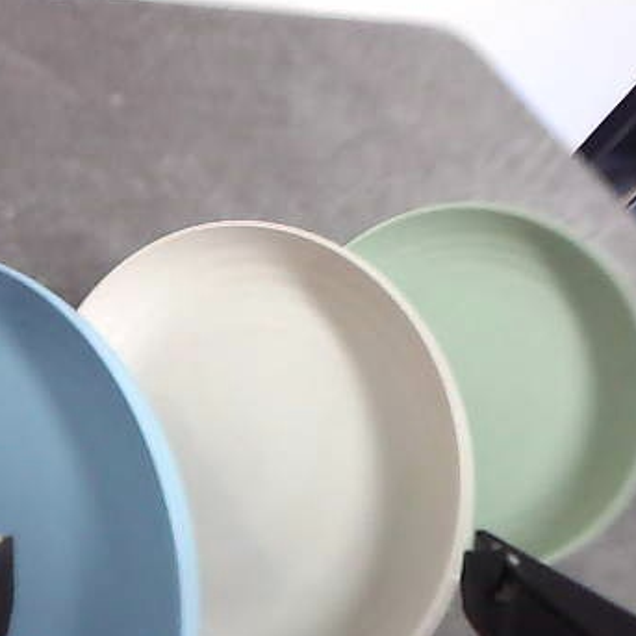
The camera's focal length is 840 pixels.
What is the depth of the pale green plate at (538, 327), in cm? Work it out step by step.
Actual size: about 17.7 cm
Opposite edges: (462, 205), (607, 522)
Apparent size = sqrt((607 - 462)^2 + (522 - 205)^2) = 349 px
Depth = focal length * actual size / apparent size = 840 * 17.7 / 349 = 42.6 cm
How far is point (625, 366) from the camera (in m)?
0.416
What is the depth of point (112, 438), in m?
0.246
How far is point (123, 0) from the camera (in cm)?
72.8
